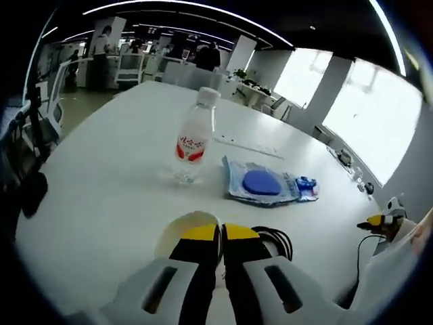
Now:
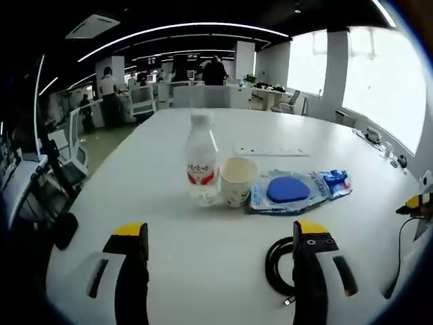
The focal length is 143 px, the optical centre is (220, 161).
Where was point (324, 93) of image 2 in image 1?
[308, 107]
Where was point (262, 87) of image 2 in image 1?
[250, 84]
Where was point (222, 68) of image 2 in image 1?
[218, 56]
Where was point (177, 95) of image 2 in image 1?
[168, 70]
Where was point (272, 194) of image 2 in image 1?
[248, 184]
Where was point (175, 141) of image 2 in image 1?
[159, 114]
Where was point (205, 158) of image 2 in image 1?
[200, 134]
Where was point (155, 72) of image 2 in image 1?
[150, 43]
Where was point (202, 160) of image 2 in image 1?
[197, 136]
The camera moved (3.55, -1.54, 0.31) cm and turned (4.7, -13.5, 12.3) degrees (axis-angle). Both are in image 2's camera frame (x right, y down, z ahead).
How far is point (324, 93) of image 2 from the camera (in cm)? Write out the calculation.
Match in image 1: (308, 107)
Lens distortion: too large to triangulate
Depth by eye ≈ 221.0 cm
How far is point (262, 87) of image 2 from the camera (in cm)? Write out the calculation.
Match in image 1: (250, 84)
Lens distortion: too large to triangulate
Depth by eye ≈ 304.1 cm
